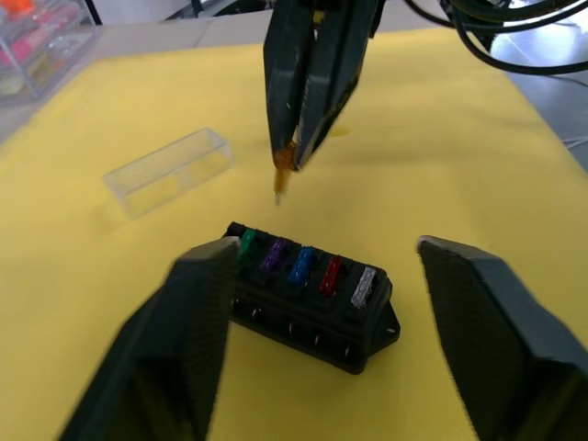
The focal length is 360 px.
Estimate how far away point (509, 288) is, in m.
0.07
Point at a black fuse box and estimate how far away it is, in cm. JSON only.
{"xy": [322, 302], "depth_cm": 15.8}
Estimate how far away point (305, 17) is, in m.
0.11
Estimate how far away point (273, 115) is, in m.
0.11
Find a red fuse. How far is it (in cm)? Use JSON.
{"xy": [327, 285], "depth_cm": 15.9}
